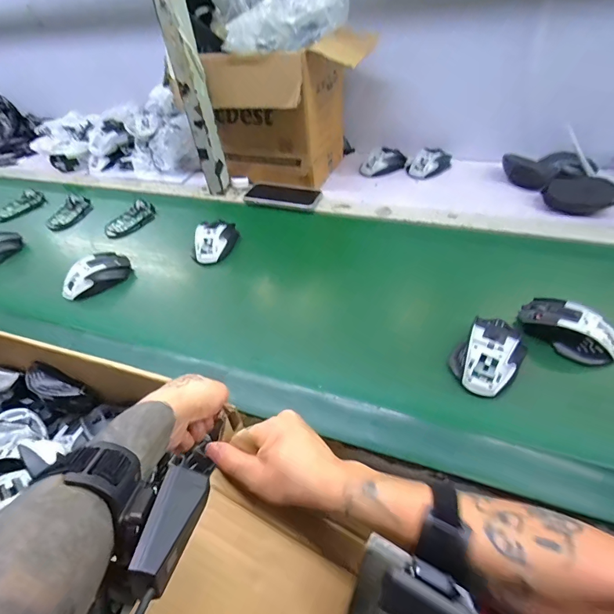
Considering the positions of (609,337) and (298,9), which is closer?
(609,337)

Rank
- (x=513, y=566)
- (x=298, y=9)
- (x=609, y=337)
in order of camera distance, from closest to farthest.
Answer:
1. (x=513, y=566)
2. (x=609, y=337)
3. (x=298, y=9)

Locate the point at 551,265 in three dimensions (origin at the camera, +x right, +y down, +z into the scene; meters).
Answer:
(0.391, -0.066, 0.581)

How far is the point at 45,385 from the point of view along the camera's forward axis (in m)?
0.507

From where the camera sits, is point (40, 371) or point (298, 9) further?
point (298, 9)

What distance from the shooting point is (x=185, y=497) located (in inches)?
9.49

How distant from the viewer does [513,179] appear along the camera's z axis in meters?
0.764

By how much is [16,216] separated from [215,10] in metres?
0.634

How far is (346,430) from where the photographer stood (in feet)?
1.330

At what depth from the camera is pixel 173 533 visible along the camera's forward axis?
0.222 metres

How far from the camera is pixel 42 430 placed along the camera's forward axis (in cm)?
50.3

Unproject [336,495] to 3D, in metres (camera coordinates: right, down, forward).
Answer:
(0.024, 0.154, 0.297)

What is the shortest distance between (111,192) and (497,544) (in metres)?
0.985

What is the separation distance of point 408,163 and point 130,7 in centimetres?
107.0

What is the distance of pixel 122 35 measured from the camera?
1.256 metres

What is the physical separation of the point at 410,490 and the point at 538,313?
0.316 m

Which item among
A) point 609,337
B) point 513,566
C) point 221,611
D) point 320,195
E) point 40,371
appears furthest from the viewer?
point 320,195

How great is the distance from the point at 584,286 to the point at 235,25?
70.7 cm

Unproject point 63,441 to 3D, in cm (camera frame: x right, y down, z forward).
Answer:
(-31.5, 17.4, 47.0)

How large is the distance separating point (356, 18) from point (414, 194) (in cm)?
60.7

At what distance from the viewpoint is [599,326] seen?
458 mm

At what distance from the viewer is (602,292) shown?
21.96 inches
